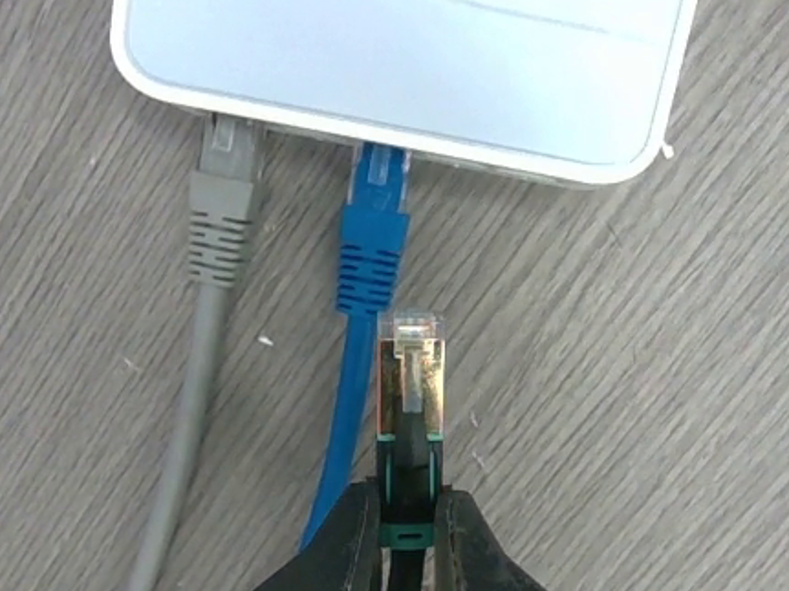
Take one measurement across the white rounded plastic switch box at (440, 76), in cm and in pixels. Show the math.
Real span: about 10.0 cm
Opposite edges: (125, 76), (676, 76)
Apparent span = 676 - 125 = 551 px
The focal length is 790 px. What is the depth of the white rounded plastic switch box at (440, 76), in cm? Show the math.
Depth = focal length * real span / apparent span = 790 * 10.0 / 551 = 14.3 cm
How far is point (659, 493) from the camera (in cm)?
17.9
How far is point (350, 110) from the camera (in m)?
0.144
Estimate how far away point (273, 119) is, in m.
0.146
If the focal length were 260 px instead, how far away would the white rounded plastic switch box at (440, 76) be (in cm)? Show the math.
Depth = focal length * real span / apparent span = 260 * 10.0 / 551 = 4.7 cm
